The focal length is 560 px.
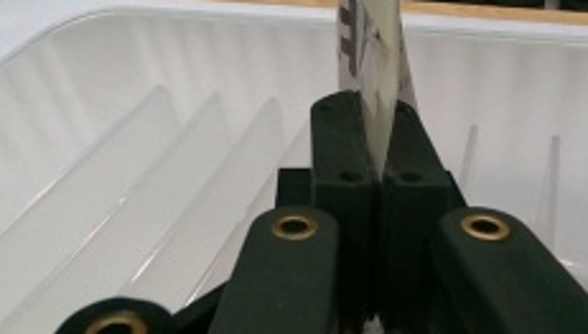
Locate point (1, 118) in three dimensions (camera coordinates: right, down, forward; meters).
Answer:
(-0.106, -0.018, 0.201)

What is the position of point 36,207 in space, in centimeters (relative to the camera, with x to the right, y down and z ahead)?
(-8.2, 1.3, 18.0)

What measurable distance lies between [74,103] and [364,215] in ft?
0.581

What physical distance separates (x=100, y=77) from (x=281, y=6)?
230 millimetres

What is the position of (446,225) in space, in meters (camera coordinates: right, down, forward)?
(0.020, 0.008, 0.073)

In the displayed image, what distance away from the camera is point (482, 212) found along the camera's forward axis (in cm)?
7.5

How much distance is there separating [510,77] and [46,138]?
0.559ft

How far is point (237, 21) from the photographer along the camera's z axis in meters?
0.204

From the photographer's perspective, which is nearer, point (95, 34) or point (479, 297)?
point (479, 297)

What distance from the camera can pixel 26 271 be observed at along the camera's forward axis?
0.166 m

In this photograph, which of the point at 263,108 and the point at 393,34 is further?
the point at 263,108

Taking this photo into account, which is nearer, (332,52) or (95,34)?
(332,52)

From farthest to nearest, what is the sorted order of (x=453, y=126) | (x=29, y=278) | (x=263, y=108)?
1. (x=263, y=108)
2. (x=453, y=126)
3. (x=29, y=278)

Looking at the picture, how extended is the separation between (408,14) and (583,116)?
245 mm

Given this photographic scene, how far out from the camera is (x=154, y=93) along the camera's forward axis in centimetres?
22.5

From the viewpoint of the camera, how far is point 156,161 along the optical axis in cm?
19.3

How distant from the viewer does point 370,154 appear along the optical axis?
0.090 meters

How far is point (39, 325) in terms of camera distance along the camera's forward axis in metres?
0.154

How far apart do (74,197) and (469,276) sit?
153mm

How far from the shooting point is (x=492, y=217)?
74mm

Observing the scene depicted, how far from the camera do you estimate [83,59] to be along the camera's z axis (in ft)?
0.736

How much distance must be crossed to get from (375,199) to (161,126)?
151 millimetres

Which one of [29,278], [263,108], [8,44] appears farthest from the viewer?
[8,44]
